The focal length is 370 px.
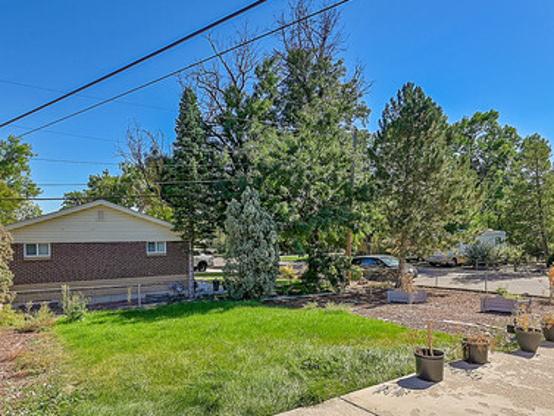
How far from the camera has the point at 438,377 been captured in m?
5.03

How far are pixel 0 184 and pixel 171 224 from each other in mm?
17529

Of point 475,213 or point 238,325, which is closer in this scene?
point 238,325

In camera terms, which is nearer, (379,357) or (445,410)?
(445,410)

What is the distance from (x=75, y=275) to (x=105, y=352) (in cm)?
1010

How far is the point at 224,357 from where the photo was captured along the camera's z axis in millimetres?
6461

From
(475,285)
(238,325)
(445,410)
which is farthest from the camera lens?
(475,285)

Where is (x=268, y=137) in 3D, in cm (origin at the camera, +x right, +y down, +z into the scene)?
(-36, -288, 1584)

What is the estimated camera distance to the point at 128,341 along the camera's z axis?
8.01m

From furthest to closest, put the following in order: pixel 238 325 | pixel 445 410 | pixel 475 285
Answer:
pixel 475 285 → pixel 238 325 → pixel 445 410

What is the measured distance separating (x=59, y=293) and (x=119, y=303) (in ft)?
8.55

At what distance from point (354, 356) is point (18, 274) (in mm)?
14462

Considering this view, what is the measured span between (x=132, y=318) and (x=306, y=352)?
6.65 metres

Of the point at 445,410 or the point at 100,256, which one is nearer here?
the point at 445,410

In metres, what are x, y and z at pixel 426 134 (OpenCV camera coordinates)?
(6.06, -2.88, 15.14)

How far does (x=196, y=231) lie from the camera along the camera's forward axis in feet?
59.2

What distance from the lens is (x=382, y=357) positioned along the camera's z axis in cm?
604

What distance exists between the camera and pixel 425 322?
31.8 feet

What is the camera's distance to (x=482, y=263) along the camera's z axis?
84.0ft

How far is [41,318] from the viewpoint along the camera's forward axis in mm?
10613

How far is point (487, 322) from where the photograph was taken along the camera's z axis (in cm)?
944

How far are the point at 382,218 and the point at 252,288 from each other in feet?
22.1

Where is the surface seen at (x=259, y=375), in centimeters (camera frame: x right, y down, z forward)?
(-26, 253, 528)
